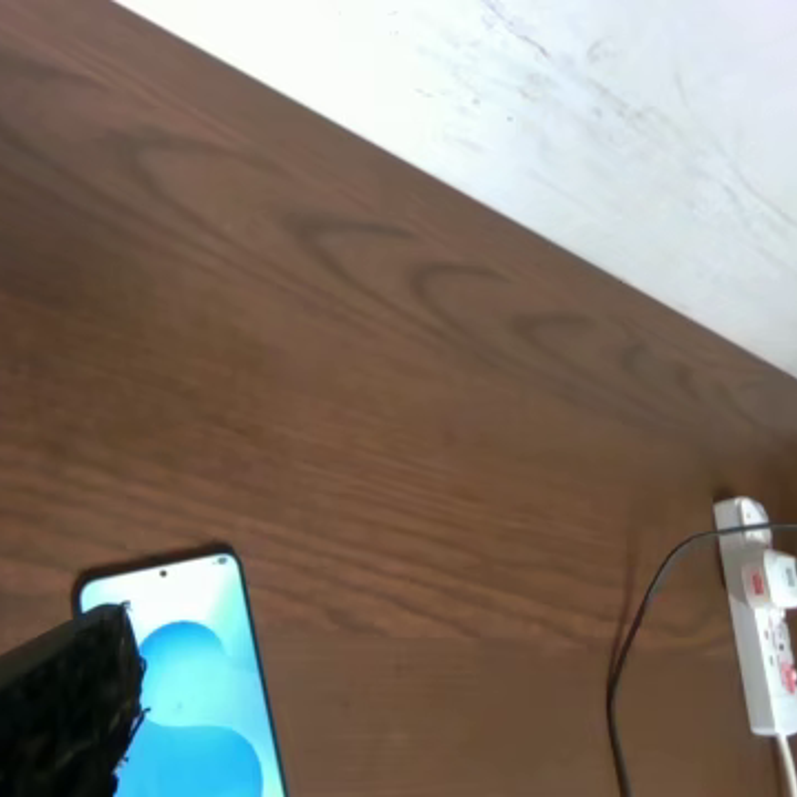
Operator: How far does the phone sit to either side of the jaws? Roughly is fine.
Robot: left: 125 millimeters
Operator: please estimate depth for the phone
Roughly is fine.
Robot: roughly 314 millimeters
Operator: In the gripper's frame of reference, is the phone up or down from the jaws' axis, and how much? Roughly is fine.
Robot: down: 206 millimeters
